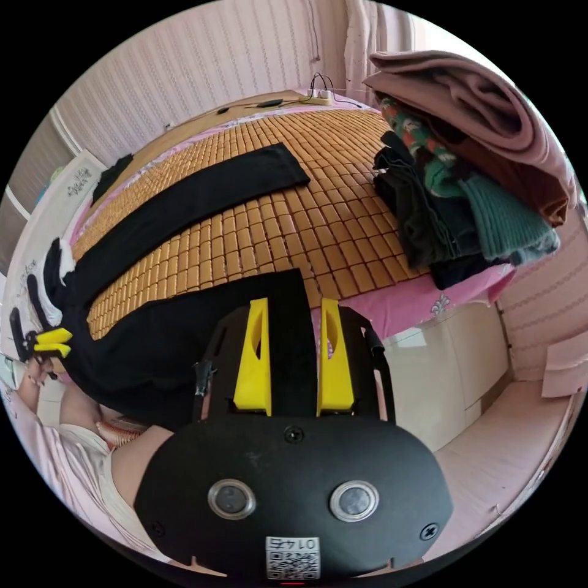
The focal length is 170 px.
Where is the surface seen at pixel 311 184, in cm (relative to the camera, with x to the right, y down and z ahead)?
(2.3, -17.4, 22.6)

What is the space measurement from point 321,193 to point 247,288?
0.169 m

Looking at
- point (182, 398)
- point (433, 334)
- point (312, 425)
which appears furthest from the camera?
point (433, 334)

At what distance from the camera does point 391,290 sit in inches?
6.55

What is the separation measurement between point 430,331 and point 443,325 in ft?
0.230

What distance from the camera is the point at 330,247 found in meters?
0.188

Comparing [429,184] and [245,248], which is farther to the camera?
[245,248]

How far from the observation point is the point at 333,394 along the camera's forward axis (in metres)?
0.061

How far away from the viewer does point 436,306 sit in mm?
176

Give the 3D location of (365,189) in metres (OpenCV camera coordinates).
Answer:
(0.102, -0.162, 0.211)

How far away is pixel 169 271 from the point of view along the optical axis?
206mm

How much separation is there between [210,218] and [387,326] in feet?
0.930

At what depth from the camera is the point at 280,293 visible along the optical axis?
0.579 ft

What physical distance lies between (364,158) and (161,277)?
40.5 cm

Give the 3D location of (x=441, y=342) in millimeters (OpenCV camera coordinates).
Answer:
(565, 165, 516)

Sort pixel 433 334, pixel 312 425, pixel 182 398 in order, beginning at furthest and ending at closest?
pixel 433 334
pixel 182 398
pixel 312 425

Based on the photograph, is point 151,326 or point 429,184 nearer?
point 429,184

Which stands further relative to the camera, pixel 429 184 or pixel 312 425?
pixel 429 184

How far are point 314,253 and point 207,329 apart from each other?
0.479 ft

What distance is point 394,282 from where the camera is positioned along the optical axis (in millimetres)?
166

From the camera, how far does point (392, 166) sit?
161mm

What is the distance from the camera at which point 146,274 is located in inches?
8.39

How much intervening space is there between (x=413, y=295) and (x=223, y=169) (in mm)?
392
